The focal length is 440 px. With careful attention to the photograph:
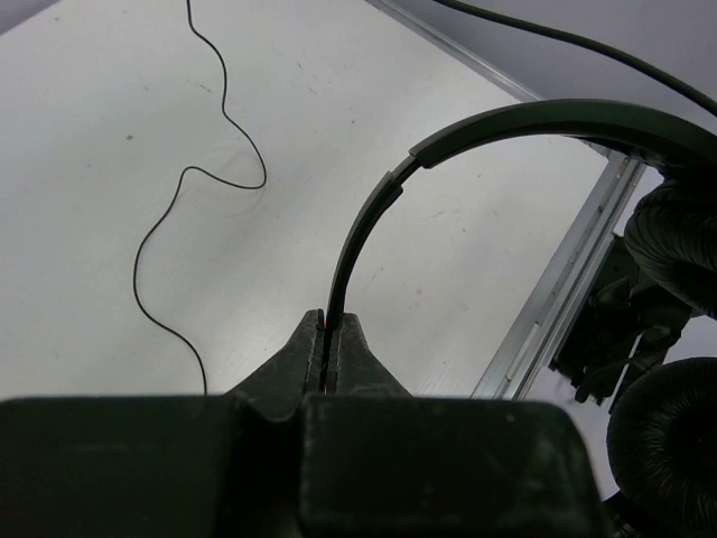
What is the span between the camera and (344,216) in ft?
1.686

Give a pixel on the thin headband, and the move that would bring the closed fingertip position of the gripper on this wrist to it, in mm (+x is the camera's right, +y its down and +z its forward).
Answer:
(504, 118), offset (44, -56, -40)

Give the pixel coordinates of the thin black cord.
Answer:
(136,270)

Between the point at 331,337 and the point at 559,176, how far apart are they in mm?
561

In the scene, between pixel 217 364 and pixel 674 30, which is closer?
pixel 217 364

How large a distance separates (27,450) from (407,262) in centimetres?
48.1

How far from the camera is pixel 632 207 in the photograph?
0.569m

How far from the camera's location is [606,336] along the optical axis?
491 mm

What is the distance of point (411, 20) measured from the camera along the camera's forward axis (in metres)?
0.655

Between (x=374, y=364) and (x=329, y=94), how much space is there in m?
0.542

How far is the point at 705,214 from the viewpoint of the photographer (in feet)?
0.392

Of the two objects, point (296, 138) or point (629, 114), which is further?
point (296, 138)

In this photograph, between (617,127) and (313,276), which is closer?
(617,127)

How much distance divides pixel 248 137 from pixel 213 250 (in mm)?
153

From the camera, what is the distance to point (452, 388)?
460mm

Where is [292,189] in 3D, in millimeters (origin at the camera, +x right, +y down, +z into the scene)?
(-67, -98, 517)

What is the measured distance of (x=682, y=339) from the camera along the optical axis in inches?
20.24

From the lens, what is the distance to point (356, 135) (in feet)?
1.832

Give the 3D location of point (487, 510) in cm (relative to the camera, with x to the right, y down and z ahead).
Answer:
(0.9, 1.6, 2.9)
